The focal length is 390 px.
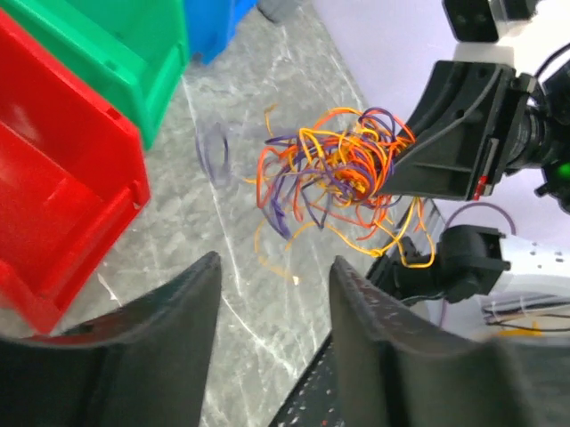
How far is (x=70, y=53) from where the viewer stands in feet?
0.791

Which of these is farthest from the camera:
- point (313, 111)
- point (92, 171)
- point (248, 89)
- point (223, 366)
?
point (313, 111)

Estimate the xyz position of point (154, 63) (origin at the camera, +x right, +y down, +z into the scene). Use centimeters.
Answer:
(-12.0, -13.8, 35.4)

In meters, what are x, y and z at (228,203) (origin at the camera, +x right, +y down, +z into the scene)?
(-0.057, -0.010, 0.391)

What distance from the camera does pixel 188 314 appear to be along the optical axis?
9.7 cm

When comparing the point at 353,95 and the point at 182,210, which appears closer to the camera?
the point at 182,210

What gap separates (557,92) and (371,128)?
17.2 centimetres

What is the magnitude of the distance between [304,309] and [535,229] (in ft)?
1.779

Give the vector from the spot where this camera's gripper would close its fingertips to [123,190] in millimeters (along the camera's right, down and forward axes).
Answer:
(-107, -34, 115)

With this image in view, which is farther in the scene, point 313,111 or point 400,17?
point 400,17

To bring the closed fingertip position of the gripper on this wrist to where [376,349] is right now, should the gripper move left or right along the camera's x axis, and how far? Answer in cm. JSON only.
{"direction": "right", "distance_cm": 1.9}

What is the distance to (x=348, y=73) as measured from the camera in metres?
0.719

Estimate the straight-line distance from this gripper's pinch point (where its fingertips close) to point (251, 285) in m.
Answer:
0.235

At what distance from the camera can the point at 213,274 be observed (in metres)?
0.127

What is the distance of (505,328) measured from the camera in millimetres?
780

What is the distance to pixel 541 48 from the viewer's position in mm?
593

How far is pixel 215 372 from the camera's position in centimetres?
31.7

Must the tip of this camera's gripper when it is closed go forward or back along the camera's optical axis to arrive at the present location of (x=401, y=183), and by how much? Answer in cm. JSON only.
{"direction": "forward", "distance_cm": 13.2}

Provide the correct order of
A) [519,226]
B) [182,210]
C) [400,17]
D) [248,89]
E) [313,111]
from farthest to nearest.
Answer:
[519,226] → [400,17] → [313,111] → [248,89] → [182,210]

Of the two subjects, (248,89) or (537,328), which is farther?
(537,328)

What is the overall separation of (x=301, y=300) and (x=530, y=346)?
39.5cm

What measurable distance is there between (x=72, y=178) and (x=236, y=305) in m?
0.172

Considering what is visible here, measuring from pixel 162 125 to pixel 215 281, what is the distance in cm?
27.0

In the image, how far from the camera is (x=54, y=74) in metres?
0.222

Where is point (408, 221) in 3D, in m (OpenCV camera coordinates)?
(0.215, 0.013, 0.667)

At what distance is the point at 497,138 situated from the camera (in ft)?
0.936
